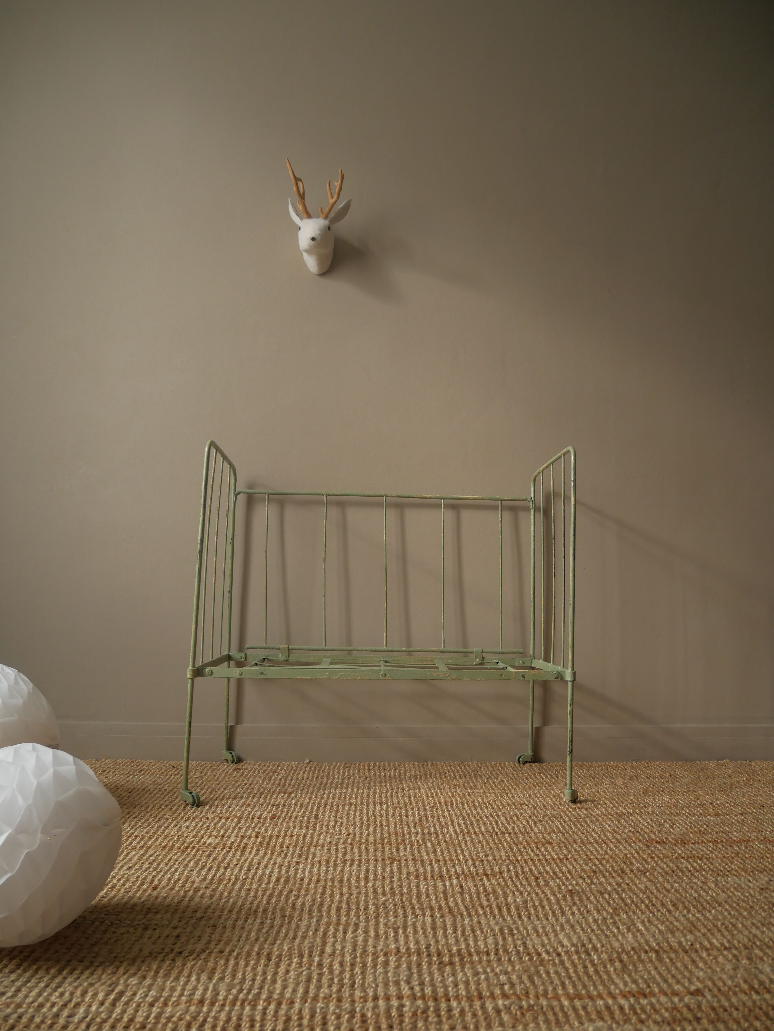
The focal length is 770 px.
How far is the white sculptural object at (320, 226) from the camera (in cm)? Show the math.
Edges: (288, 159), (319, 274)
True size ≈ 27.8 cm
Apparent size = √((319 - 288)² + (274 - 159)²) = 119 px
Depth = focal length · true size / apparent size = 770 · 27.8 / 119 = 179.9 cm
